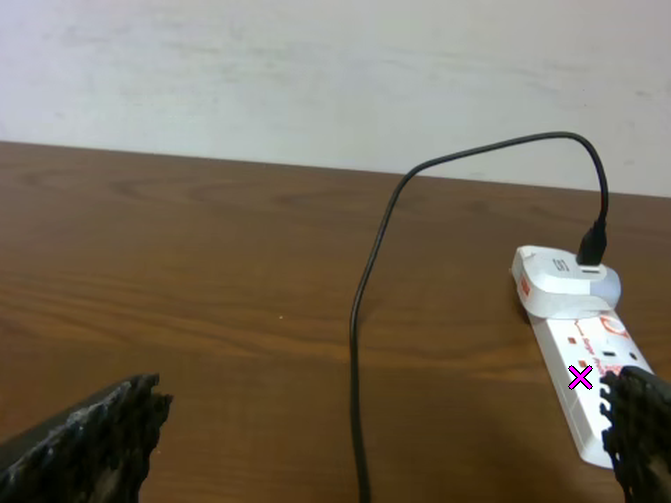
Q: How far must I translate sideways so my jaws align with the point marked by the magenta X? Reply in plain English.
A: Probably 0.13 m to the right.
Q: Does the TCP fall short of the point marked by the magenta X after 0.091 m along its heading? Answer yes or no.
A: yes
